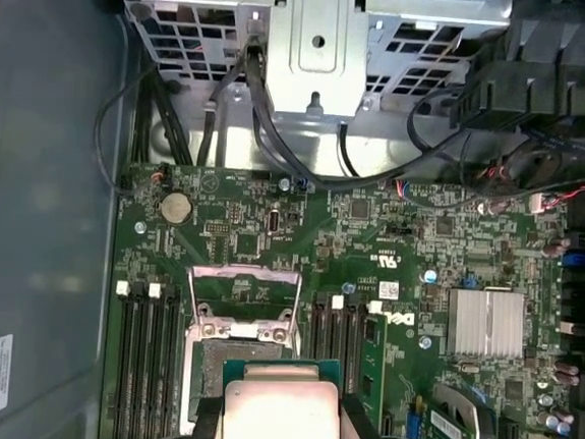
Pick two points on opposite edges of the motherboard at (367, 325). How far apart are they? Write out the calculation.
Physical span ≈ 30.3 cm
Edges: (109, 307), (563, 340)
Apparent span = √((563 - 109)² + (340 - 307)²) = 455 px
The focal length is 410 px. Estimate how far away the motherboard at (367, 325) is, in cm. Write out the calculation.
Distance = focal length × physical span / apparent span = 410 × 30.3 / 455 = 27.3 cm
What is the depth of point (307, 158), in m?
0.288
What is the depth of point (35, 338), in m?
0.183
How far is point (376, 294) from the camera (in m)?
0.269
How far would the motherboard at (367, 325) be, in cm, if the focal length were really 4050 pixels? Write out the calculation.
Distance = focal length × physical span / apparent span = 4050 × 30.3 / 455 = 269.7 cm
